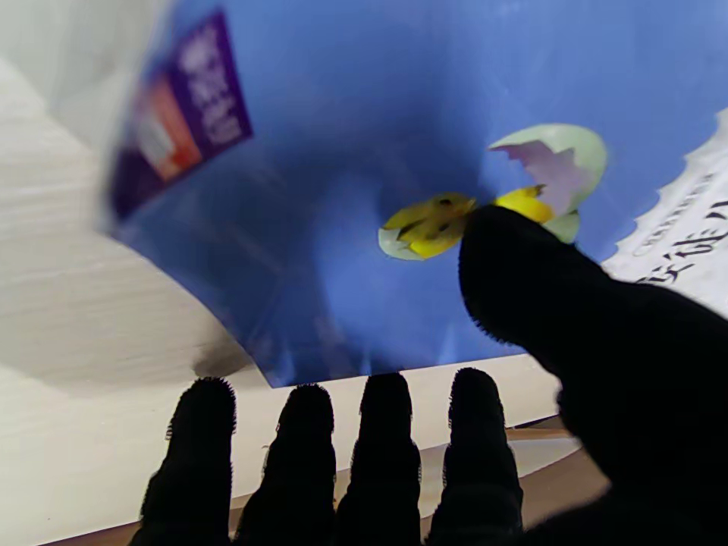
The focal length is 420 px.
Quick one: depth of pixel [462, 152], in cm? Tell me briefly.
Pixel [462, 152] has a depth from the camera of 9.8 cm.
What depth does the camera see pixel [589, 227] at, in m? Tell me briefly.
The camera is separated from pixel [589, 227] by 0.128 m.
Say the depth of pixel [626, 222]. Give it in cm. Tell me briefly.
The depth of pixel [626, 222] is 13.0 cm.
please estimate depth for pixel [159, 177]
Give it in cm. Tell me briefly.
Pixel [159, 177] is at a depth of 8.8 cm.
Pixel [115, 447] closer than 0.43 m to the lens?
yep
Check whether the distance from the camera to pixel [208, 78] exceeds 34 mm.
yep
